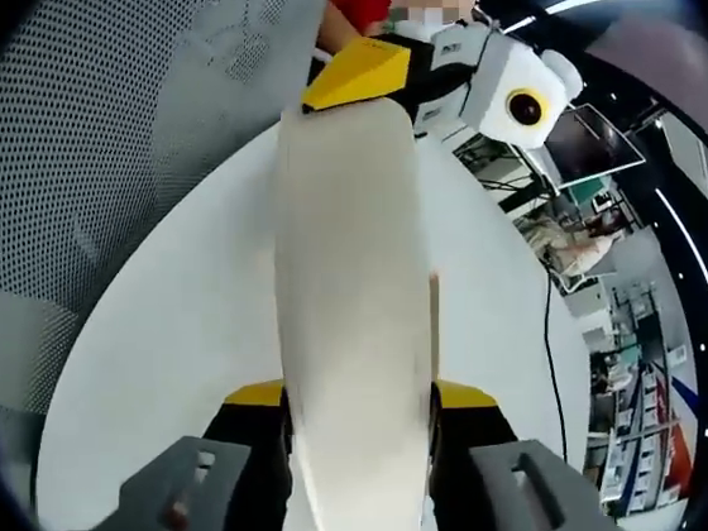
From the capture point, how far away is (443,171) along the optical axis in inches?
15.47

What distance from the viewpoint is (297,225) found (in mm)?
92

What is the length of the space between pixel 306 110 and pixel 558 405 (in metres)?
0.55

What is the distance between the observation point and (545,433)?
318 mm

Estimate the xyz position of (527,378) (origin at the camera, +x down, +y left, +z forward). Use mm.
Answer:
(176, -269, 324)

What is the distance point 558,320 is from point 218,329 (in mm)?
695

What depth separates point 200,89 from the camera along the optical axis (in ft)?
0.46

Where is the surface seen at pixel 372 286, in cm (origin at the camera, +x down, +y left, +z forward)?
(0.7, -0.6, 9.3)

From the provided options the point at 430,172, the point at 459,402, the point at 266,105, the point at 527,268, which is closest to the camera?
the point at 459,402

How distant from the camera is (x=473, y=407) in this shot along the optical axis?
0.258ft

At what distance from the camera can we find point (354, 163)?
0.09 metres

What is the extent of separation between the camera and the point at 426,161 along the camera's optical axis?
374 mm

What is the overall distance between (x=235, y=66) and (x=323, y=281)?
7.63 inches

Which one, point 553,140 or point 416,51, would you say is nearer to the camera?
point 416,51

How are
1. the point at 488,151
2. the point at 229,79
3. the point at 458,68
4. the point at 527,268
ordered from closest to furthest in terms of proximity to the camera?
1. the point at 458,68
2. the point at 229,79
3. the point at 527,268
4. the point at 488,151

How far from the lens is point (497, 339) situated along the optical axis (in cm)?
30.5

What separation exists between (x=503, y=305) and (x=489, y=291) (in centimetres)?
4.2

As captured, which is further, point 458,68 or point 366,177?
point 458,68

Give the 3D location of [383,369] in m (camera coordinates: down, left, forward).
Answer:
(0.038, -0.011, 0.091)

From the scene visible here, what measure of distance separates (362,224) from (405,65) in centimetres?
7.5

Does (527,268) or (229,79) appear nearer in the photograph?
(229,79)

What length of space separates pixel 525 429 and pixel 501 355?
142 mm

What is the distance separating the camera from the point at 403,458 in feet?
0.29
